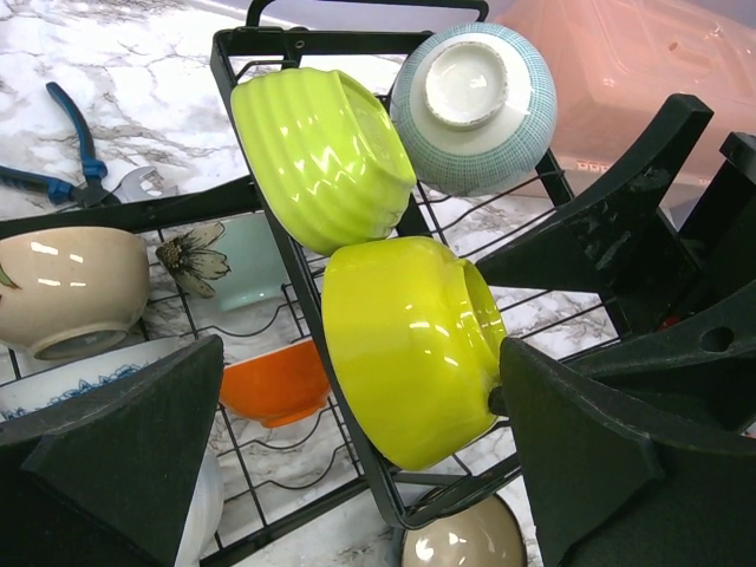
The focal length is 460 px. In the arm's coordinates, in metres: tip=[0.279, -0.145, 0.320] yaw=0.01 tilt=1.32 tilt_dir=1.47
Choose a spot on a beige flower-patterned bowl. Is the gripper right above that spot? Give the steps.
Beige flower-patterned bowl: pixel (65, 284)
Spot straight below the gripper: (237, 440)
Gap right in the image ≈ -0.130 m
Gap up in the image ≈ 0.078 m
Image right, in the arm's axes = (cos(yaw), sin(yaw)) = (cos(0.01), sin(0.01)) = (1.000, 0.010)
Image up, in the arm's axes = (-sin(yaw), cos(yaw)) = (-0.010, 1.000)
Move = gap right * image right + gap up * image up = -0.130 * (1.000, 0.010) + 0.078 * (-0.010, 1.000) = (-0.131, 0.077) m
Goal = tip + move = (0.279, -0.145) + (-0.131, 0.077) = (0.148, -0.068) m
Distance to move = sqrt((-0.131)^2 + 0.077^2) = 0.152 m
Lined up (within 0.02 m)? 0.152 >= 0.02, so no
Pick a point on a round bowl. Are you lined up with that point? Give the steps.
Round bowl: pixel (408, 354)
Spot straight below the gripper: (237, 440)
Gap right in the image ≈ 0.028 m
Gap up in the image ≈ 0.007 m
Image right, in the arm's axes = (cos(yaw), sin(yaw)) = (cos(0.01), sin(0.01)) = (1.000, 0.010)
Image up, in the arm's axes = (-sin(yaw), cos(yaw)) = (-0.010, 1.000)
Move = gap right * image right + gap up * image up = 0.028 * (1.000, 0.010) + 0.007 * (-0.010, 1.000) = (0.028, 0.007) m
Goal = tip + move = (0.279, -0.145) + (0.028, 0.007) = (0.307, -0.138) m
Distance to move = sqrt(0.028^2 + 0.007^2) = 0.029 m
Lined up (within 0.02 m)? 0.029 >= 0.02, so no
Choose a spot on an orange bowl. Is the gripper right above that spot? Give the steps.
Orange bowl: pixel (272, 384)
Spot straight below the gripper: (237, 440)
Gap right in the image ≈ 0.008 m
Gap up in the image ≈ 0.029 m
Image right, in the arm's axes = (cos(yaw), sin(yaw)) = (cos(0.01), sin(0.01)) = (1.000, 0.010)
Image up, in the arm's axes = (-sin(yaw), cos(yaw)) = (-0.010, 1.000)
Move = gap right * image right + gap up * image up = 0.008 * (1.000, 0.010) + 0.029 * (-0.010, 1.000) = (0.008, 0.029) m
Goal = tip + move = (0.279, -0.145) + (0.008, 0.029) = (0.287, -0.116) m
Distance to move = sqrt(0.008^2 + 0.029^2) = 0.030 m
Lined up (within 0.02 m)? 0.030 >= 0.02, so no
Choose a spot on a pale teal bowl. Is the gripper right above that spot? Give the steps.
Pale teal bowl: pixel (242, 260)
Spot straight below the gripper: (237, 440)
Gap right in the image ≈ -0.024 m
Gap up in the image ≈ 0.120 m
Image right, in the arm's axes = (cos(yaw), sin(yaw)) = (cos(0.01), sin(0.01)) = (1.000, 0.010)
Image up, in the arm's axes = (-sin(yaw), cos(yaw)) = (-0.010, 1.000)
Move = gap right * image right + gap up * image up = -0.024 * (1.000, 0.010) + 0.120 * (-0.010, 1.000) = (-0.025, 0.120) m
Goal = tip + move = (0.279, -0.145) + (-0.025, 0.120) = (0.254, -0.025) m
Distance to move = sqrt((-0.025)^2 + 0.120^2) = 0.123 m
Lined up (within 0.02 m)? 0.123 >= 0.02, so no
